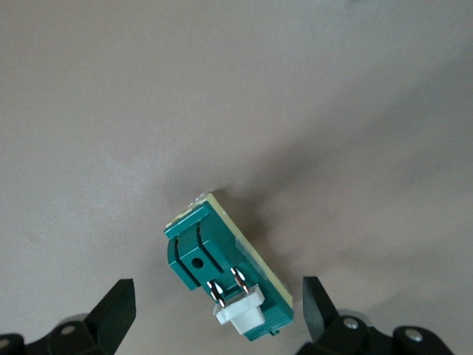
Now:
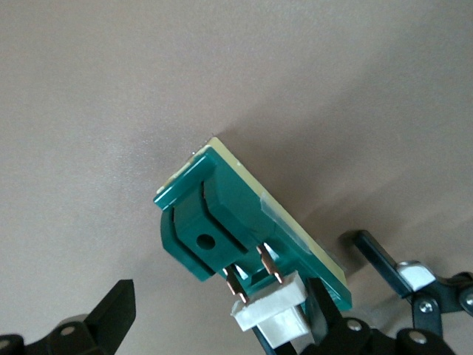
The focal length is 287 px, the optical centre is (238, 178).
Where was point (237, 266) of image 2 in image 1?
[216, 283]
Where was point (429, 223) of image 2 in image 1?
[351, 266]
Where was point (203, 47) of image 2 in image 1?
[209, 136]
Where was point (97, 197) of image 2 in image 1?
[121, 223]
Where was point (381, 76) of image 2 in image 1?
[320, 167]
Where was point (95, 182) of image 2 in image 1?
[122, 212]
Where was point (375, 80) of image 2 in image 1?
[316, 169]
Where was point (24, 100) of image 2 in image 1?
[83, 152]
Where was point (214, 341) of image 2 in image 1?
[192, 342]
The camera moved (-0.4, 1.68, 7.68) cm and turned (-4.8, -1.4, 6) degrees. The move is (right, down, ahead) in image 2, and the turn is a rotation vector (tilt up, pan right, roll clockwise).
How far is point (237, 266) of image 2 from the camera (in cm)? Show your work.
In image 1: (216, 283)
Lens distortion: small
Without the rotation = (216, 283) rotated by (4.8, 1.4, -6) degrees = (233, 258)
Disparity in y = 258 - 266 = -8 px, too small to triangulate
Depth by eye ≈ 14.4 cm
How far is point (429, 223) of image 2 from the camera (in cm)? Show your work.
In image 1: (351, 266)
Lens distortion: small
Without the rotation = (351, 266) rotated by (4.8, 1.4, -6) degrees = (364, 229)
Disparity in x = 364 - 429 = -65 px
Pixels from centre = 364 - 238 = 126 px
Depth = (focal length × move right - pixels from centre × move ahead) / disparity = (287 × (-0.4) - 126 × 7.68) / (-65) = (-114.8 - 967.68) / (-65) = -1082.48 / (-65) = 16.7 cm
